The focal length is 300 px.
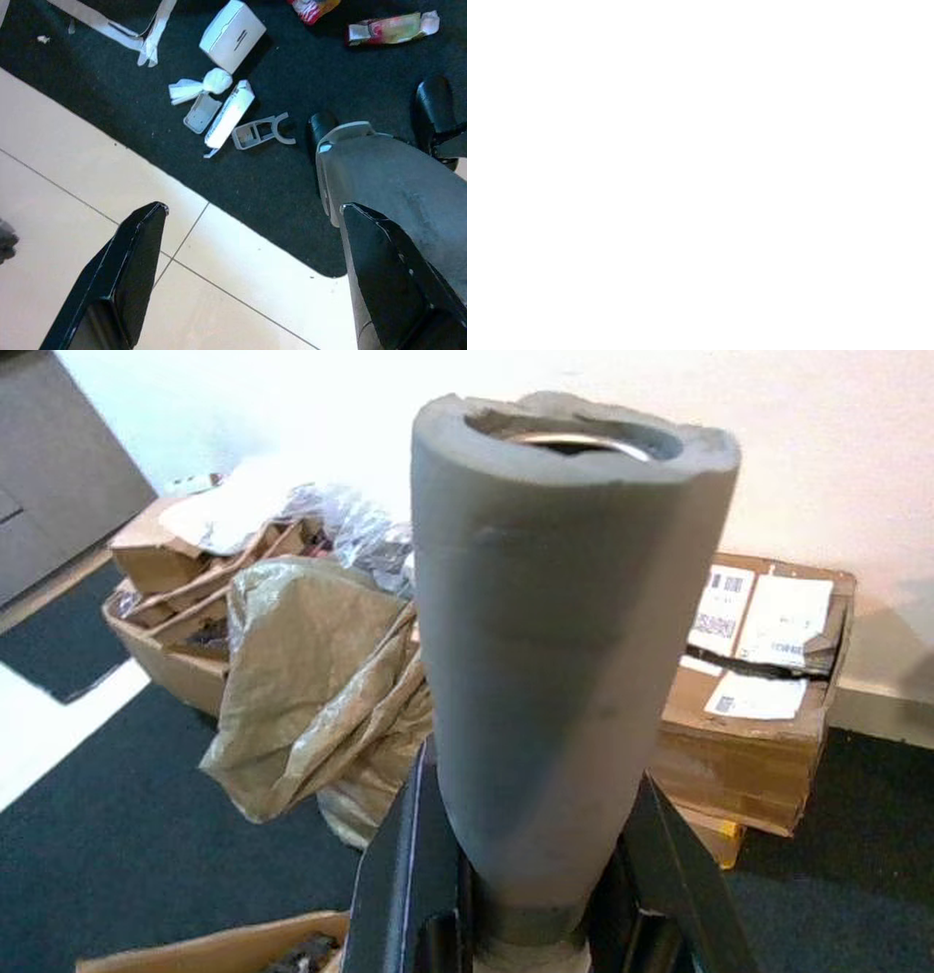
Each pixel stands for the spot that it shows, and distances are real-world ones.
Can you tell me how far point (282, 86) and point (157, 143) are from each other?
28.9 centimetres

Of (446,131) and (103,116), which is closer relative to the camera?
(446,131)

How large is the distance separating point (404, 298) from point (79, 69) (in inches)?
27.85

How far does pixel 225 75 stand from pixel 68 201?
48.0 centimetres

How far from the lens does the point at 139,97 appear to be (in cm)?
61.9

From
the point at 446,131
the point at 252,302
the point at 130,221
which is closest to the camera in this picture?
the point at 130,221

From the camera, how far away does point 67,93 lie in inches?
25.11

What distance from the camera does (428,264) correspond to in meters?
0.07

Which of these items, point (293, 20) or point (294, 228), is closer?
point (293, 20)

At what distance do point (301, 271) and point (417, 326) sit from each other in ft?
2.17

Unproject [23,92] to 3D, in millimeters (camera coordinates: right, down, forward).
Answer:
(-469, -177, 650)

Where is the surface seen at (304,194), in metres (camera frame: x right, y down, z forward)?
(0.148, 0.047, 0.639)

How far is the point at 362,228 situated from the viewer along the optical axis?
9.9 centimetres

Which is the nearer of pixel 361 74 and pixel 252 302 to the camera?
pixel 361 74

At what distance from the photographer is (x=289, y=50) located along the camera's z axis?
56.5 centimetres

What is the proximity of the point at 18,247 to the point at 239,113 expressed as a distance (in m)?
0.66

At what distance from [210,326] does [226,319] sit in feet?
0.16

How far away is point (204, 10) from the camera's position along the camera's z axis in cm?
56.4

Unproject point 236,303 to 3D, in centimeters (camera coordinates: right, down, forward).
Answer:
(0.2, 32.4, 73.1)

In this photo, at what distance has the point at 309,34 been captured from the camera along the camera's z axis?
55.5 cm

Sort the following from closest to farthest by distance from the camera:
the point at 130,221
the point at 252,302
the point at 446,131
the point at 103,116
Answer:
the point at 130,221 < the point at 446,131 < the point at 103,116 < the point at 252,302

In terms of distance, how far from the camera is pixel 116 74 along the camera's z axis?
2.010ft

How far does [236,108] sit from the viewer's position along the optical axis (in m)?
0.58
